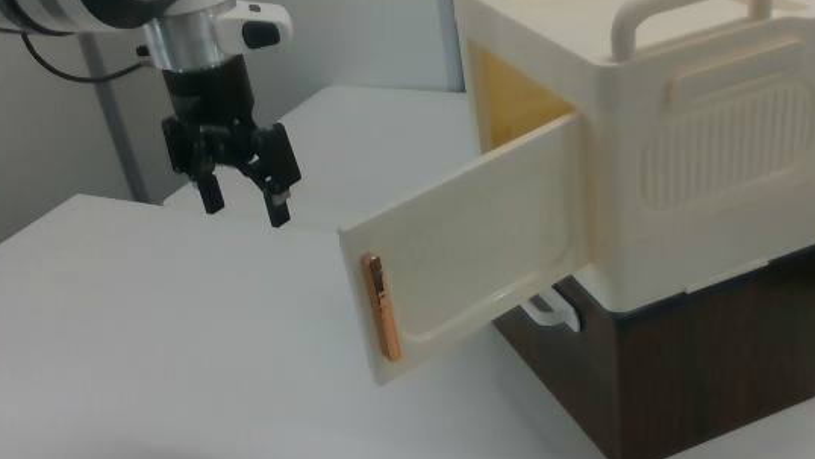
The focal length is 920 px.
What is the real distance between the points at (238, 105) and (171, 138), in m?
0.11
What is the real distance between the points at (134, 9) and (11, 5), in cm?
10.4
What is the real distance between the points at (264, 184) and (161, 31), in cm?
16.5
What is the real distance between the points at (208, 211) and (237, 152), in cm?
10.4
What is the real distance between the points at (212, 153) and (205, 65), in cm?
9.9
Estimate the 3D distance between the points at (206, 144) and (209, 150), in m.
0.01
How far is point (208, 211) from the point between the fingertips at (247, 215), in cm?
4.6
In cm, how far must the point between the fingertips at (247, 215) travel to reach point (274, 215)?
5.2
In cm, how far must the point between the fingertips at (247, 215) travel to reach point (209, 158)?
7.0
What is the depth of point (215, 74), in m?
0.83
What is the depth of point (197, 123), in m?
0.85
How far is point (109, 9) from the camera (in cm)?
70.7
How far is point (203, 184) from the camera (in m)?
0.94
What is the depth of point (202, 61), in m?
0.81
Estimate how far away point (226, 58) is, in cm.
84.0
